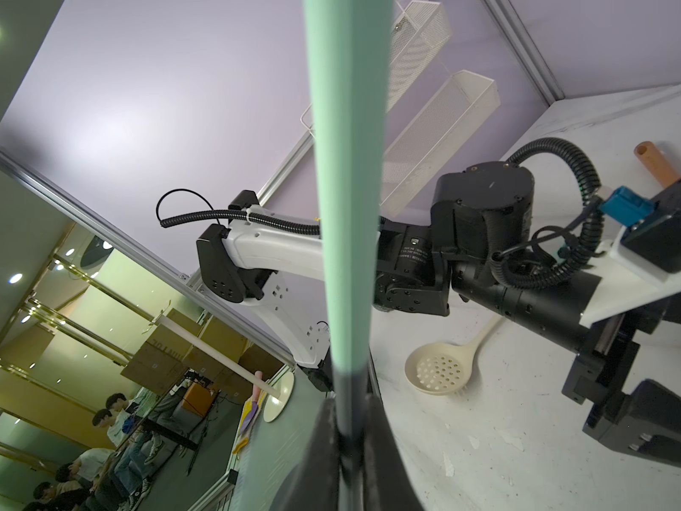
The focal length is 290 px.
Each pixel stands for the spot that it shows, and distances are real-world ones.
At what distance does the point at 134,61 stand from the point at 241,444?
3.209 ft

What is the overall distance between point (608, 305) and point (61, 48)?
1.006 meters

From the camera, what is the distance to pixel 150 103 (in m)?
0.679

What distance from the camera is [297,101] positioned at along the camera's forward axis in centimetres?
69.4

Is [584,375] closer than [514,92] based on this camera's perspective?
Yes

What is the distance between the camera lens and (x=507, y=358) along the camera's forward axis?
0.405 meters

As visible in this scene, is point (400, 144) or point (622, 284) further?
point (400, 144)

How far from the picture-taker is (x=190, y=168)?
73.7 cm

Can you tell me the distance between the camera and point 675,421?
147mm

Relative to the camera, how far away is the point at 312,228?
32.4cm

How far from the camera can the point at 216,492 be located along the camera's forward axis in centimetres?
79.5

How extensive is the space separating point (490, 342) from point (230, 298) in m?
0.397

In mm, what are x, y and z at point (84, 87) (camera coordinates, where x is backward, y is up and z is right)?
(-660, 356, -583)

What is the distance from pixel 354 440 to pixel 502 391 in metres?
0.399

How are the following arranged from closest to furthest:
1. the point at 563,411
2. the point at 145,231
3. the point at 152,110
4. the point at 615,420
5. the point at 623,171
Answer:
the point at 615,420 → the point at 563,411 → the point at 623,171 → the point at 152,110 → the point at 145,231

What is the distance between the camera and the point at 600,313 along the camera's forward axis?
182 mm

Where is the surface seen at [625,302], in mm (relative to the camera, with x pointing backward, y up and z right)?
(-168, -26, 172)

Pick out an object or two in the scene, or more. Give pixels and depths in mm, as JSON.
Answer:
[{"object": "mint handle", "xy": [349, 176], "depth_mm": 42}]
